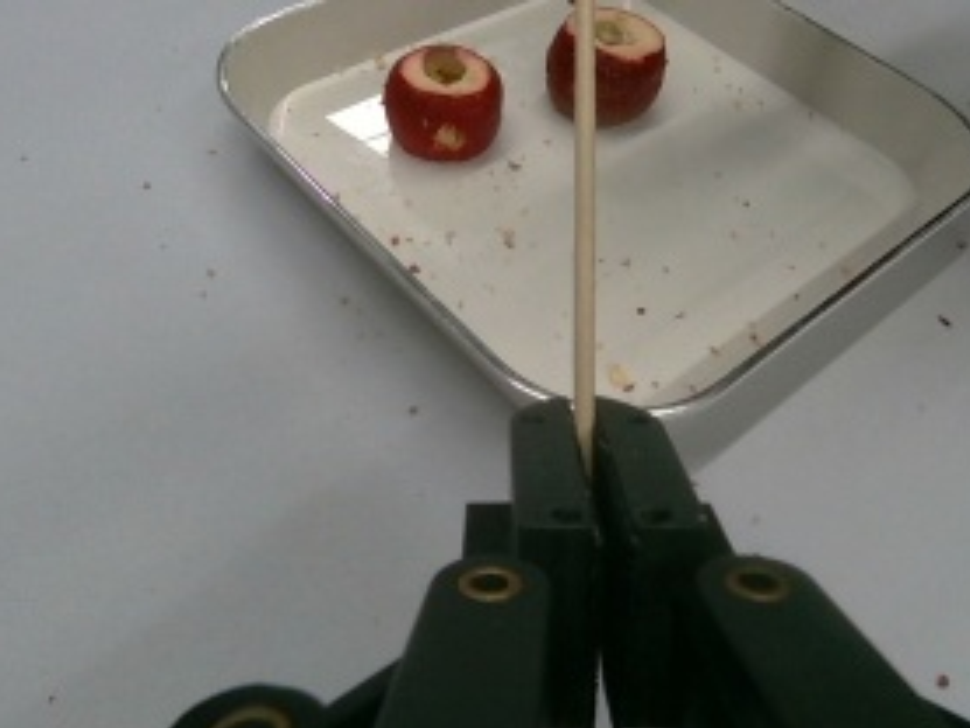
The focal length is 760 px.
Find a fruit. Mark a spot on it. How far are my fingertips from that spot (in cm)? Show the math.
Where the fingertips would meet: at (566, 470), depth ≈ 11.4 cm
Fruit: at (442, 92), depth ≈ 17.7 cm
Forward = object depth - fingertip depth = 17.7 - 11.4 = 6.3 cm
Right of the fingertips ≈ -2.3 cm
Down from the fingertips ≈ -8.4 cm
Straight-line distance = √(forward² + right² + down²) = √(6.3² + (-2.3)² + (-8.4)²) = 10.7 cm
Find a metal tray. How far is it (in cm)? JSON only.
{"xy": [796, 166], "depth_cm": 20.2}
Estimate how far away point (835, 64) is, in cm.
21.0
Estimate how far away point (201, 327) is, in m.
0.160
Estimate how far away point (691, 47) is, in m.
0.230
